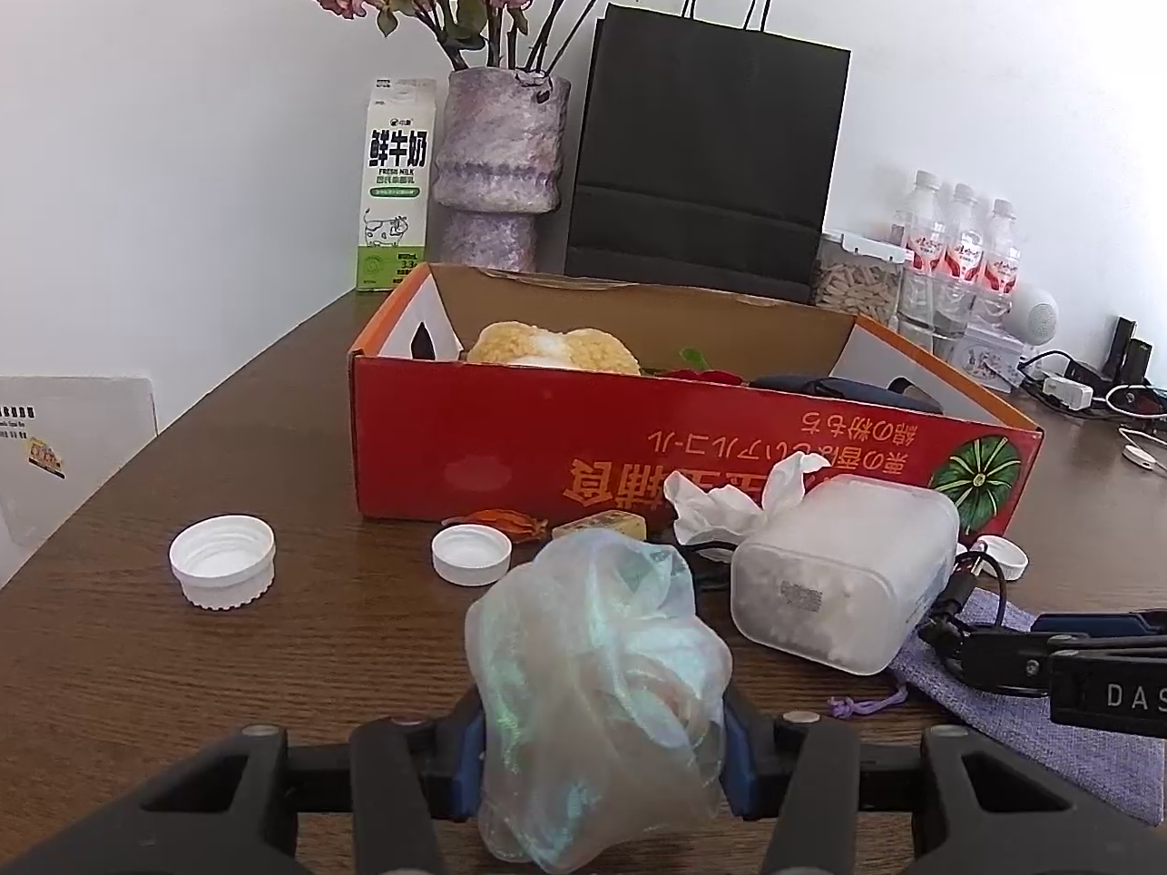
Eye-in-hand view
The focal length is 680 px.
In the camera's frame, moving the yellow plush toy near x=509, y=342 to where the iridescent plastic bag near x=600, y=674 is takes 4.7 centimetres to the right, 11.4 centimetres down and 21.2 centimetres back.
to get centred horizontally in the frame, the milk carton near x=403, y=104 needs to go right.
For the milk carton near x=403, y=104 versus the iridescent plastic bag near x=600, y=674 in the camera frame, the vertical direction is up.
Toward the red cardboard box near x=448, y=437, the iridescent plastic bag near x=600, y=674 must move in the image in this vertical direction: up.
Judged by distance to the camera, the milk carton near x=403, y=104 versus the iridescent plastic bag near x=600, y=674 is farther.
toward the milk carton near x=403, y=104, the camera-relative depth direction for the red cardboard box near x=448, y=437: farther
